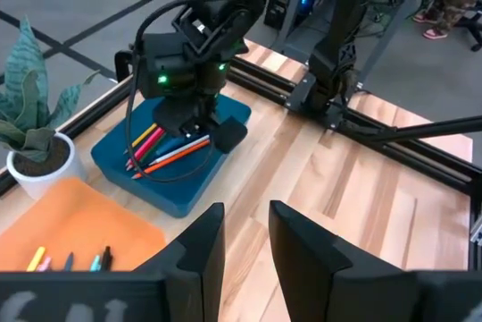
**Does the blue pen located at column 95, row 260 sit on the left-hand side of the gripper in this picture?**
Yes

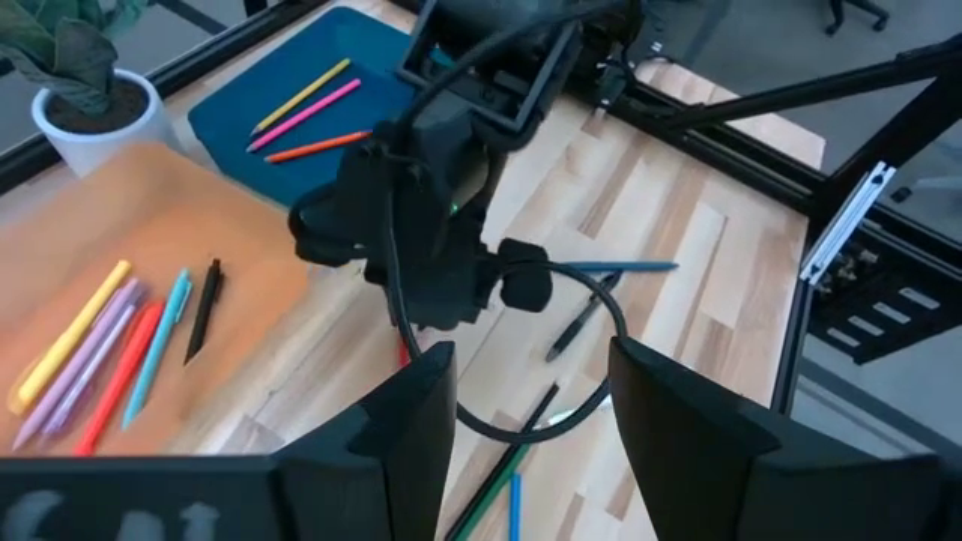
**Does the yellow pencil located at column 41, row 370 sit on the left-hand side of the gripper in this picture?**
Yes

